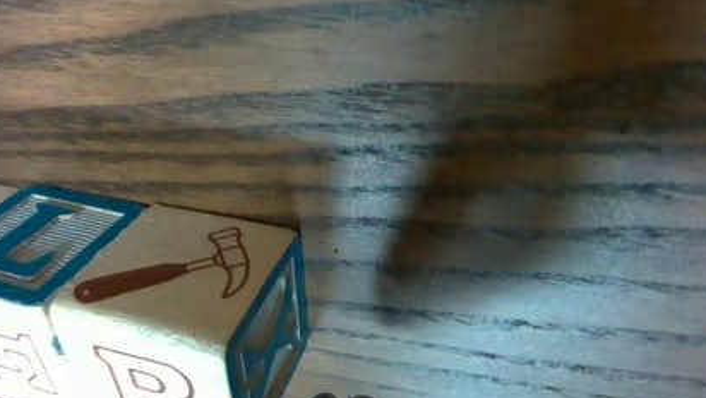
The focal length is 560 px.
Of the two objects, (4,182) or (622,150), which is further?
(4,182)

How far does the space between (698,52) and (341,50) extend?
0.145 feet

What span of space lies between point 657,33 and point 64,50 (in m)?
0.09

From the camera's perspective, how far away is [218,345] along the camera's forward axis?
7.7 centimetres

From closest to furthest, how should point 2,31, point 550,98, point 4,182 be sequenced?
point 550,98 → point 2,31 → point 4,182

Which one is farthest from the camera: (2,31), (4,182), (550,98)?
(4,182)

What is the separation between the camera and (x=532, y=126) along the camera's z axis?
7.7 centimetres

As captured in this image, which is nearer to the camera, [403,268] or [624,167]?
[624,167]

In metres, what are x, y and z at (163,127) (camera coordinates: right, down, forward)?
(-0.033, -0.012, 0.096)

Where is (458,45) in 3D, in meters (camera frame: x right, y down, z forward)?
(0.014, -0.020, 0.074)

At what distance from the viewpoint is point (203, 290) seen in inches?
3.37

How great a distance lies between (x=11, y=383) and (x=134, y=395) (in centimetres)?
2.8

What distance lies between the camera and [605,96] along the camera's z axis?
7.2cm

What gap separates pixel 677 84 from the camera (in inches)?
2.70

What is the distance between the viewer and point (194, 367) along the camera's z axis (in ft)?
0.26

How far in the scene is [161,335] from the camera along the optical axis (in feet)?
0.26

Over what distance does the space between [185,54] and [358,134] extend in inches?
1.17

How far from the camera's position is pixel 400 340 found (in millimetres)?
105

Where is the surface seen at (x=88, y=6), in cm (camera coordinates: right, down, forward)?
(-4.2, -3.0, 8.7)

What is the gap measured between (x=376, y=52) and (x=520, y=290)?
0.147ft

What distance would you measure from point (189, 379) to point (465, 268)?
47 mm

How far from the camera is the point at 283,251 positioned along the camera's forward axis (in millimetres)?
94
